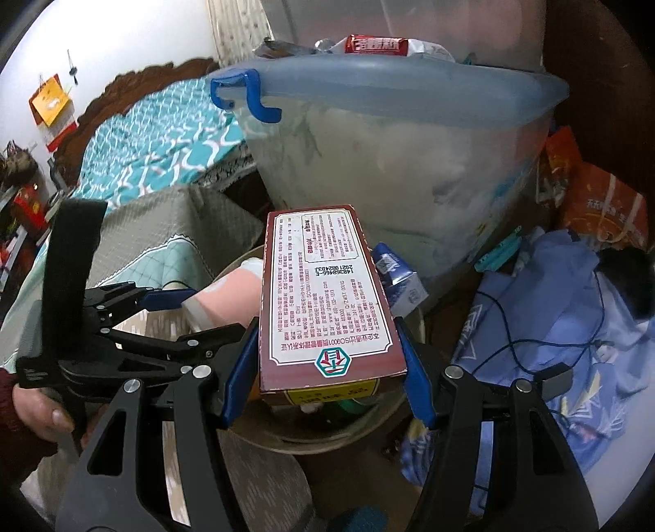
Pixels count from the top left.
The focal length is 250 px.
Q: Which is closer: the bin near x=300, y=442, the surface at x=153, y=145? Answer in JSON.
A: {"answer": "bin near x=300, y=442"}
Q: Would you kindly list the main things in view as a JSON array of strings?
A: ["dark red printed box", "black gripper with blue pads", "translucent plastic storage tub", "round bucket-like container", "crumpled blue cloth", "black cable", "bed with teal and white patterned bedding", "carved wooden headboard", "blue and white carton", "person's hand"]
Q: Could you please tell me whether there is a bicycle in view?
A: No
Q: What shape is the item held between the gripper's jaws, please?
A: A rectangular box
